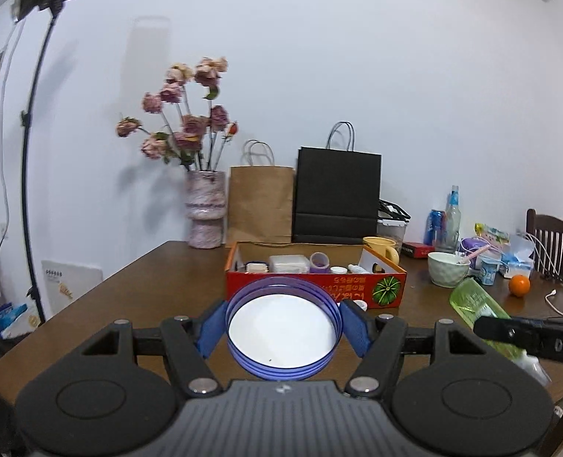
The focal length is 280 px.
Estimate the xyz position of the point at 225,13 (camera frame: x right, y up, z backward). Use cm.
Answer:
(-21.3, 81.4, -79.1)

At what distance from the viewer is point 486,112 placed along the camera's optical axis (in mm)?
833

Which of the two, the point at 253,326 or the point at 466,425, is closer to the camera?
the point at 466,425

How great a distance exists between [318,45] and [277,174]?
503mm

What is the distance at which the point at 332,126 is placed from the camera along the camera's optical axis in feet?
2.854

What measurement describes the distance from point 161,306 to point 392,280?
415 millimetres

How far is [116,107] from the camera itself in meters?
0.856

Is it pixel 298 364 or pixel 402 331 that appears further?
pixel 298 364

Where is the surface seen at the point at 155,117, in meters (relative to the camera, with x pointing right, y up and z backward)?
(-0.454, 0.405, -0.864)

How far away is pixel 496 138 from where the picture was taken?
849 millimetres

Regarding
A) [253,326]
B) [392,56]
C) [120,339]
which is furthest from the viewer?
[392,56]

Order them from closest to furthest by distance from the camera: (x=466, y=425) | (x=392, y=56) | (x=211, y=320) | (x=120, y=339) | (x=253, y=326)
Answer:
(x=466, y=425) → (x=120, y=339) → (x=211, y=320) → (x=253, y=326) → (x=392, y=56)

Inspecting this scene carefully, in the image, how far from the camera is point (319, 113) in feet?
2.828

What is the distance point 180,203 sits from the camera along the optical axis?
923mm

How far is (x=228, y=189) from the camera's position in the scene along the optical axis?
88.2 centimetres

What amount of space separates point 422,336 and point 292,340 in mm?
71

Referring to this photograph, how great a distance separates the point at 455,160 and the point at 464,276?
537 millimetres

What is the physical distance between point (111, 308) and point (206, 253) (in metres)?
0.399

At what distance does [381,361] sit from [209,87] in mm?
686

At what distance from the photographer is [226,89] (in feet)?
2.789

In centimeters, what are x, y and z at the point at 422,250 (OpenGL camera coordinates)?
(47.0, -7.0, -83.5)

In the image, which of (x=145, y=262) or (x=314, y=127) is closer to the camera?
(x=145, y=262)

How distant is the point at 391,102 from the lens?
0.848m
